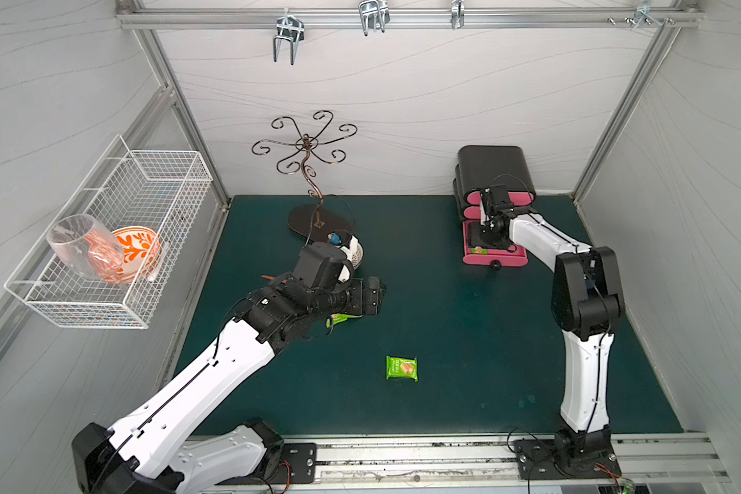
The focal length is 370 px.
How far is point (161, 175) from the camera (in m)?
0.83
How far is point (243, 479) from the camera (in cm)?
72.6
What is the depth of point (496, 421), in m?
0.80
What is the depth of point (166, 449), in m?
0.41
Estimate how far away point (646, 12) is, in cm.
78.3
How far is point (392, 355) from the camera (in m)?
0.89
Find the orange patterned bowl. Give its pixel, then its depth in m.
(124, 255), 0.678 m
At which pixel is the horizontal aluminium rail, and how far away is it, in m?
(127, 18), 0.788 m
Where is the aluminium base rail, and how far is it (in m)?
(344, 460), 0.765 m
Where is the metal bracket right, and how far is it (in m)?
(643, 15), 0.784 m
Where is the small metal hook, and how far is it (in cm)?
(457, 17), 80.3 cm
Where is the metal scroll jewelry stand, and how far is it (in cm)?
(305, 221), 114.5 cm
